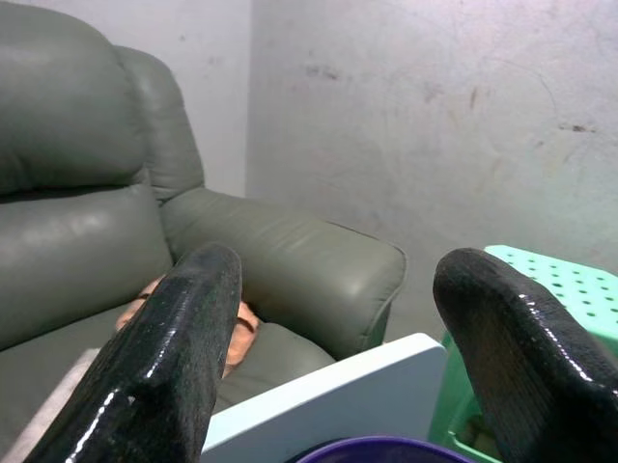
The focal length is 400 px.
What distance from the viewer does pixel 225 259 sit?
0.090 meters

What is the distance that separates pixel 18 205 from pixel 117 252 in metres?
0.203

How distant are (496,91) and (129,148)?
83.8 centimetres

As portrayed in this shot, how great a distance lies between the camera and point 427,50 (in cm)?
97.4

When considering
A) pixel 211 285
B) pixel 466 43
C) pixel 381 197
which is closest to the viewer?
pixel 211 285

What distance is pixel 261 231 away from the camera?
850mm

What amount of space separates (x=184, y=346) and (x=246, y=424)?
283mm

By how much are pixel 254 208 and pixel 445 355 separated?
0.574 meters

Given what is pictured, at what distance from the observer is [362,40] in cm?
107.8

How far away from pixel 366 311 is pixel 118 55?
795 millimetres

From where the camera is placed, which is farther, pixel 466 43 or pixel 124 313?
pixel 466 43

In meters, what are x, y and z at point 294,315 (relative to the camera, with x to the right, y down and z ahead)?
(-0.040, 0.168, 0.771)

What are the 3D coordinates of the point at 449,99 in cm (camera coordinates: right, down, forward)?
(33.3, -32.3, 96.4)

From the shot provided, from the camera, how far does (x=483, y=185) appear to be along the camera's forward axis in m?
0.956

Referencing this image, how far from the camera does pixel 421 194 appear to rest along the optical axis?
1.063 metres

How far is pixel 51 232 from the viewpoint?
0.773 m

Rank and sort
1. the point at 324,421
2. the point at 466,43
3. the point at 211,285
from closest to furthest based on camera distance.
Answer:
the point at 211,285
the point at 324,421
the point at 466,43

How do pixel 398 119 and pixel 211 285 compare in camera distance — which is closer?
pixel 211 285

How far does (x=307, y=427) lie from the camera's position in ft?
1.149

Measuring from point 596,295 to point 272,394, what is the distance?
640 millimetres

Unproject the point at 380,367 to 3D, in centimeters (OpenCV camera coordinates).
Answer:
(6.6, 13.6, 38.8)

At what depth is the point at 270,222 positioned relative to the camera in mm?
869

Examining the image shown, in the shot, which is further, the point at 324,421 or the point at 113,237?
the point at 113,237
